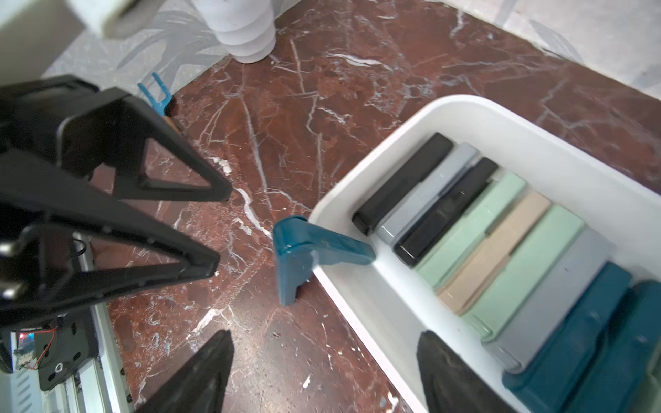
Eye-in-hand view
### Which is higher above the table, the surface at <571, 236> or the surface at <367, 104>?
It's the surface at <571, 236>.

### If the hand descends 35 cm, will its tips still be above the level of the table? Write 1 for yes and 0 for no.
0.

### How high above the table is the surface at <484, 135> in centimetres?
It's 4.4 cm up.

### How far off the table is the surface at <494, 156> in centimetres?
Its height is 3.3 cm.

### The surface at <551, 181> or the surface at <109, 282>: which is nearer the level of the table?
The surface at <551, 181> is lower.

